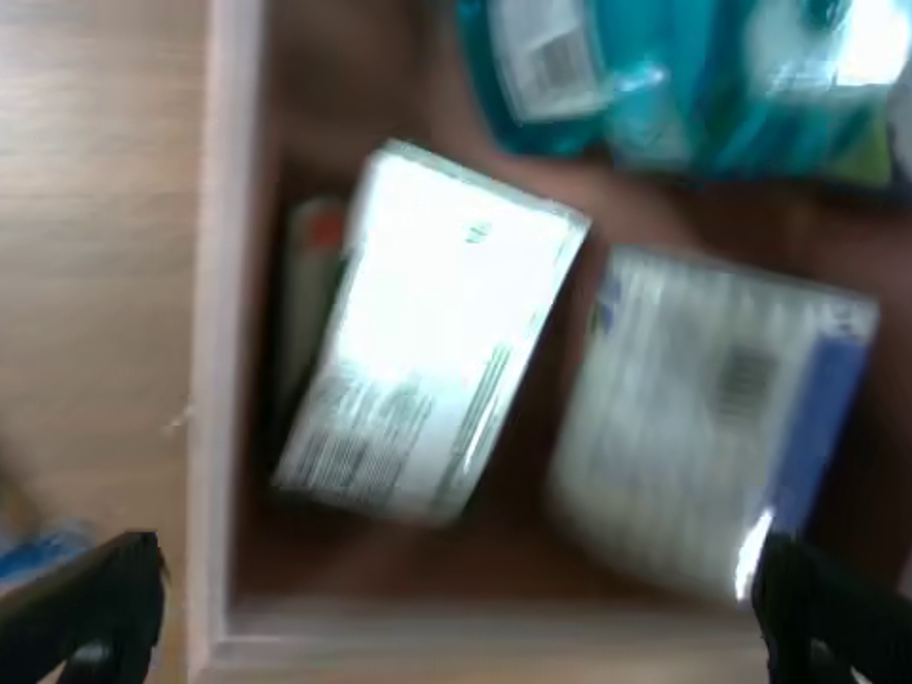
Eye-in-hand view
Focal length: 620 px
With only leftward moves allowed in the camera's view, which of the blue-and-white packet at x=709, y=418 or the white packet at x=426, y=342 should be moved to close the gap between them? Answer in JSON. Answer: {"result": "the blue-and-white packet"}
For the shortest reach from an image edge to the blue-and-white packet at x=709, y=418, should the arm enter from the left or right edge? Answer in JSON. Answer: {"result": "right"}
